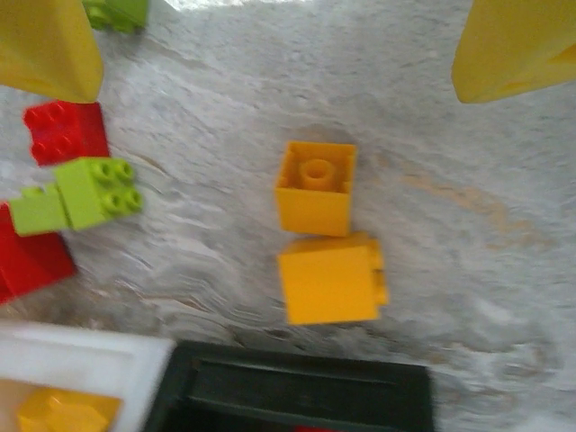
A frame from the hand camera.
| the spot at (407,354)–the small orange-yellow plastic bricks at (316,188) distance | 3.9 inches |
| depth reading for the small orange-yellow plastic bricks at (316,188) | 6.0 inches |
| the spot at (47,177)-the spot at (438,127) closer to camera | the spot at (438,127) |
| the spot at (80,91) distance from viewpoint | 3.3 inches |
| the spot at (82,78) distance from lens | 3.3 inches |
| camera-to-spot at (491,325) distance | 6.5 inches |
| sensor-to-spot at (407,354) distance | 7.0 inches |
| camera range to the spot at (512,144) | 6.0 inches |
